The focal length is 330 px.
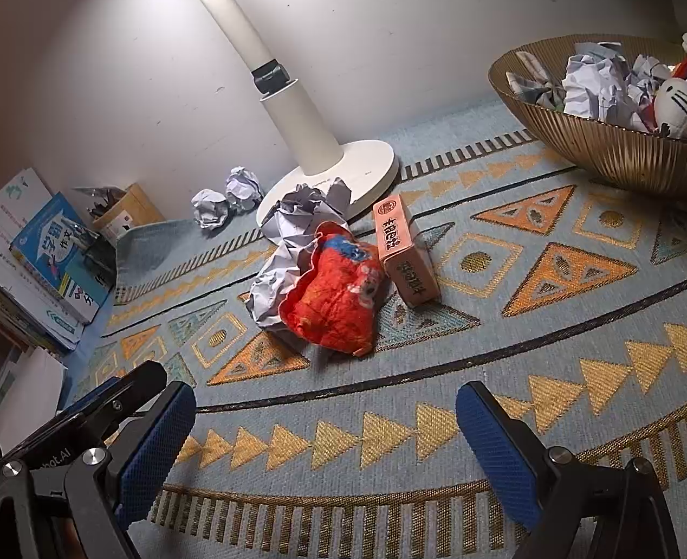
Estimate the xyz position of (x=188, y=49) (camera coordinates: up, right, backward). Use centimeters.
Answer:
(28.8, -18.6, -30.8)

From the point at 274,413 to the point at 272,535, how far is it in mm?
72

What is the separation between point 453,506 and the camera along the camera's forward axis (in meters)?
0.10

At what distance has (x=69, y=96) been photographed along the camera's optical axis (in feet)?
1.07

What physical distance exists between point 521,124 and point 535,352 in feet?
0.82

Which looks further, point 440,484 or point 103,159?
point 103,159

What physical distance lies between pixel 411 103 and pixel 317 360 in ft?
1.04

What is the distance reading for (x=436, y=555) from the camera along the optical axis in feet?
0.30

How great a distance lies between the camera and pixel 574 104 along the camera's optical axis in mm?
161

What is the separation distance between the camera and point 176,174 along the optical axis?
0.43m

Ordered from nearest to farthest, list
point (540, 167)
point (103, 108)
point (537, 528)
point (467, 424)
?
1. point (537, 528)
2. point (467, 424)
3. point (540, 167)
4. point (103, 108)

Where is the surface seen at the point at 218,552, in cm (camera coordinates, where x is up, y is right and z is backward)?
(-14.4, -6.4, -12.3)

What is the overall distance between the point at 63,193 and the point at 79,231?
0.12m

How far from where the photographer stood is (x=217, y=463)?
0.17 meters

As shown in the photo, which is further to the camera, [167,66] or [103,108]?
[103,108]

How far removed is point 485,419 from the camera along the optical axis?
88 mm

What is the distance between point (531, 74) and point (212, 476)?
1.316 ft

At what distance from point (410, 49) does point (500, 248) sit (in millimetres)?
270

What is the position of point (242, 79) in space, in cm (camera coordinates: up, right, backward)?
(24.4, -11.8, -34.1)

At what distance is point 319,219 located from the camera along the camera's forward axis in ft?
0.76

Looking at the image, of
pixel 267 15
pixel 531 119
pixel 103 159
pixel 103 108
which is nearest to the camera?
pixel 531 119

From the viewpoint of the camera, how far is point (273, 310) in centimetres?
19.2

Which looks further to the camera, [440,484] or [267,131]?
[267,131]
